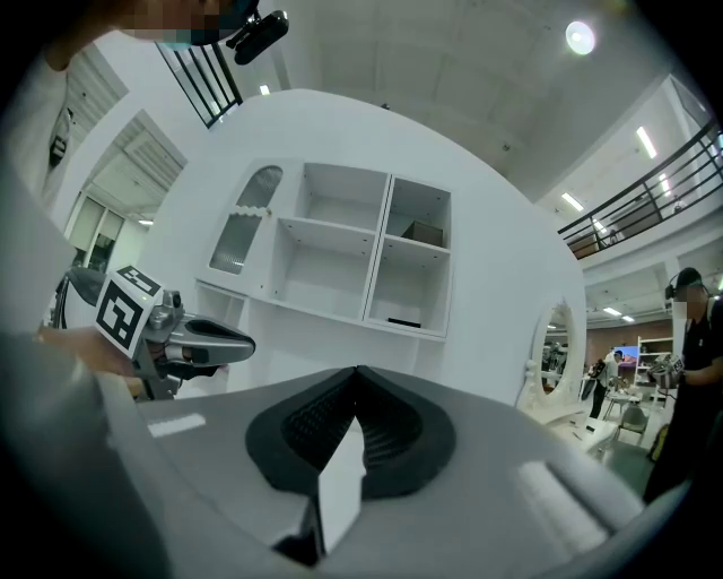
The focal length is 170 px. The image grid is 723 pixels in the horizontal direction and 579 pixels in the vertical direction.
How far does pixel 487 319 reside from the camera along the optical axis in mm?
809

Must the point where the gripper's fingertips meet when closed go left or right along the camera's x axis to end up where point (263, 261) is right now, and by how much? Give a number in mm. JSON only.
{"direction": "left", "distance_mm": 363}

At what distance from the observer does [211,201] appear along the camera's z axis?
0.831 metres

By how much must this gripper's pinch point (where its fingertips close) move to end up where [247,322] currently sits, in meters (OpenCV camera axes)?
(-0.410, 0.089, 0.461)

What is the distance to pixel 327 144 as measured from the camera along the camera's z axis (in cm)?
98.6

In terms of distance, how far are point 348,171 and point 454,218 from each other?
20.66 inches

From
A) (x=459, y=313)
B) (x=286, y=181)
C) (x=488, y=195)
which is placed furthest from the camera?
(x=488, y=195)

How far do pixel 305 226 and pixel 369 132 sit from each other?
41.06 inches

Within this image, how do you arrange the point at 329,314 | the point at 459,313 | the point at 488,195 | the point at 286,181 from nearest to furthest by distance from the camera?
the point at 329,314 → the point at 286,181 → the point at 459,313 → the point at 488,195

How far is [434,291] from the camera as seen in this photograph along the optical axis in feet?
2.291

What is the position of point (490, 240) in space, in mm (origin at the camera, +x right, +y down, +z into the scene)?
(838, -285, 912)

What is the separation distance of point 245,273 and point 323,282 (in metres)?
0.363

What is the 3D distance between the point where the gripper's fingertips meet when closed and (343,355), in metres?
0.712

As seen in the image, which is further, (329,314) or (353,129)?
(353,129)

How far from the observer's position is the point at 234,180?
2.868 ft

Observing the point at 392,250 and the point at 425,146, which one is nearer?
the point at 392,250

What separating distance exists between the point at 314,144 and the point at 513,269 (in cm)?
158.6

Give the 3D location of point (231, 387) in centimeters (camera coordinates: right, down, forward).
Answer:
(-48.0, 38.4, 49.4)

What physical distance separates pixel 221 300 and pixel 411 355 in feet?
3.183

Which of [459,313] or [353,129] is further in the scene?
[353,129]

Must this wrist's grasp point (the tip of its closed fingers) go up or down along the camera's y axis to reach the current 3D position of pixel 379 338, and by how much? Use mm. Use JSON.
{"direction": "down", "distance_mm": 198}

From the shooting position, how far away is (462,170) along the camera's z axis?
1.033m

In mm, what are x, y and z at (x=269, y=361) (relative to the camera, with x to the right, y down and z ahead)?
(-443, 378, 747)

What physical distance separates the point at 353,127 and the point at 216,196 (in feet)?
3.671

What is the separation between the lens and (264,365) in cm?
73.3

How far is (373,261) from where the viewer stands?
0.595 metres

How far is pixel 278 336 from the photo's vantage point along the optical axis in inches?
30.43
